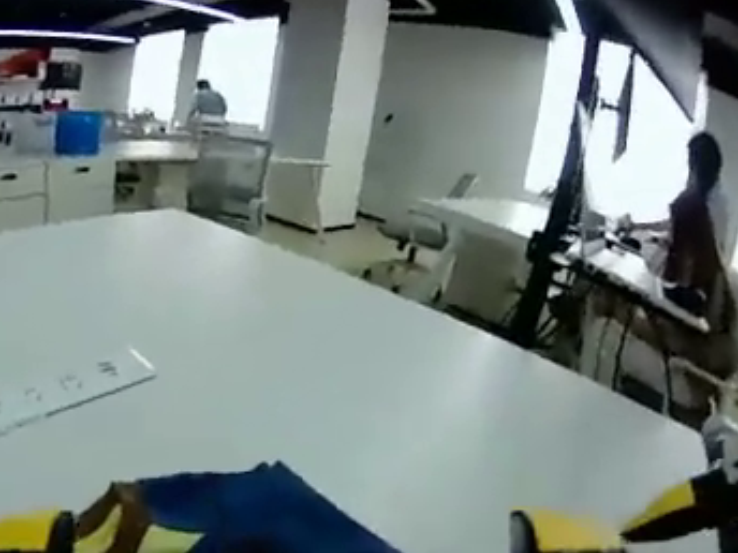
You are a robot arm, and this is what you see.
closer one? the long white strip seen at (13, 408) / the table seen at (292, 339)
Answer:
The long white strip.
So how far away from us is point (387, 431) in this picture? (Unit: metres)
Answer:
0.392 metres.
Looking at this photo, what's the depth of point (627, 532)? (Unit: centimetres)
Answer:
18.7 centimetres.
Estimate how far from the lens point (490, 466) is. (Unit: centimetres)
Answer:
37.4 centimetres.
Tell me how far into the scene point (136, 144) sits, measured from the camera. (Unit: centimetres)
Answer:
289.1 centimetres.
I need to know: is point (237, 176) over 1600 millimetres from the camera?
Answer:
Yes.
